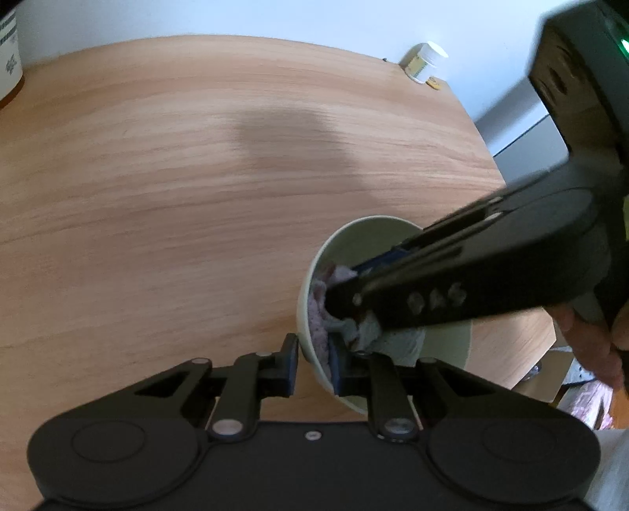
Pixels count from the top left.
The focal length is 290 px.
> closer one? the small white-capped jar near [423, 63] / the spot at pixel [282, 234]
The spot at pixel [282, 234] sits closer.
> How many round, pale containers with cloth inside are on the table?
There is one.
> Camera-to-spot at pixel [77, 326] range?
Depth: 0.138 m.
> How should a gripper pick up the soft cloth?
Pinch a loose fold of the cloth gently and lift it straight up, so that whatever holds it isn't tipped over.
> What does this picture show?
A black gripper is in the foreground at a wooden table while another black gripper-like device, with a person's hand beside it, reaches into a round container holding cloth.
